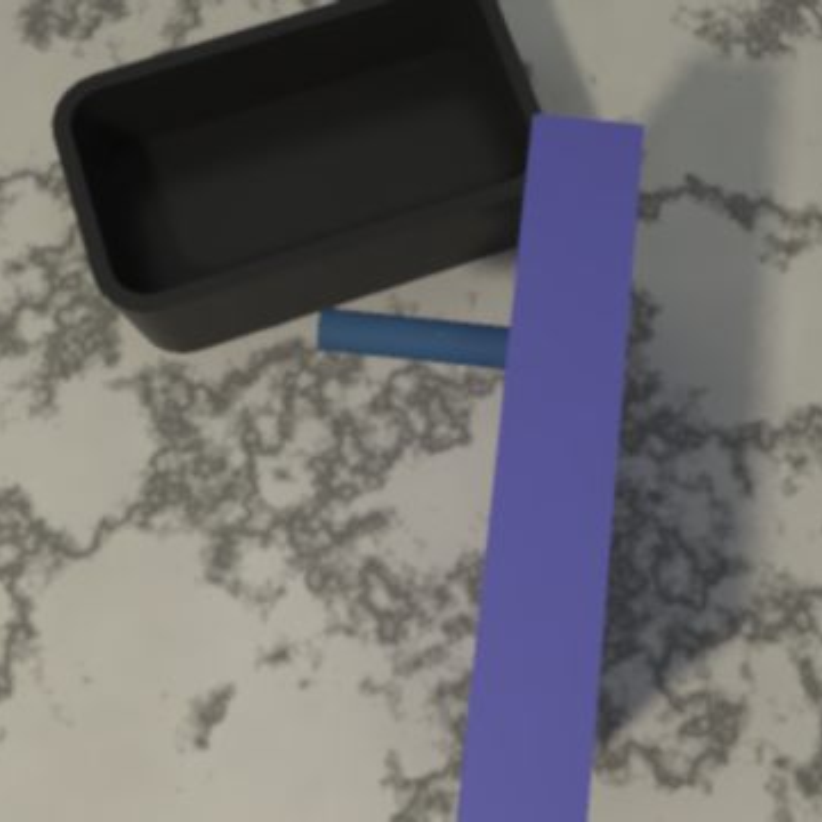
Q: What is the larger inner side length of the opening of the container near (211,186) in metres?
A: 0.117 m
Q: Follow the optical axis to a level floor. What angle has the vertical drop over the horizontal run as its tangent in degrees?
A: 75°
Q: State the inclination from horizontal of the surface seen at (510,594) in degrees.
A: 0°
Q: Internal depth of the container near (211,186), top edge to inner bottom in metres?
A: 0.031 m
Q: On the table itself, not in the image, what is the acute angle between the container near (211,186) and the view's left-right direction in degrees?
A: 18°
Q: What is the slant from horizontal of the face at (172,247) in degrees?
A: 0°
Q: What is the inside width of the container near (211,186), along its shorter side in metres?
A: 0.062 m
